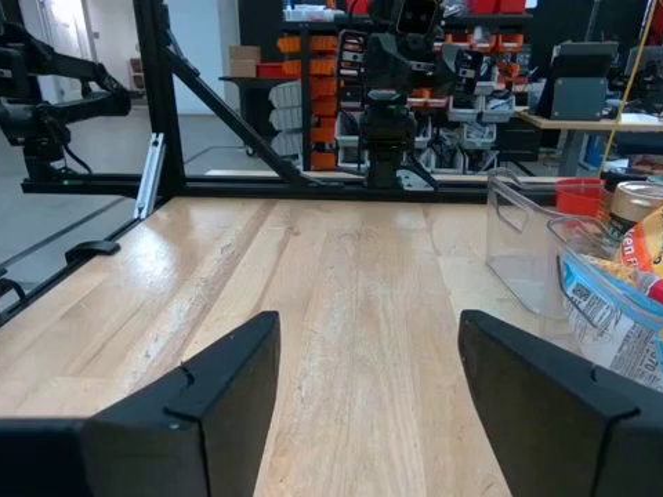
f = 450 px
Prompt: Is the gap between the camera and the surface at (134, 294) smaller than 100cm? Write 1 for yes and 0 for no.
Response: 1

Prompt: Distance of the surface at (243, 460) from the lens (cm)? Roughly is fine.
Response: 8cm or so.

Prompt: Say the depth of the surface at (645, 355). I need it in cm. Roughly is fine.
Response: Around 26cm.

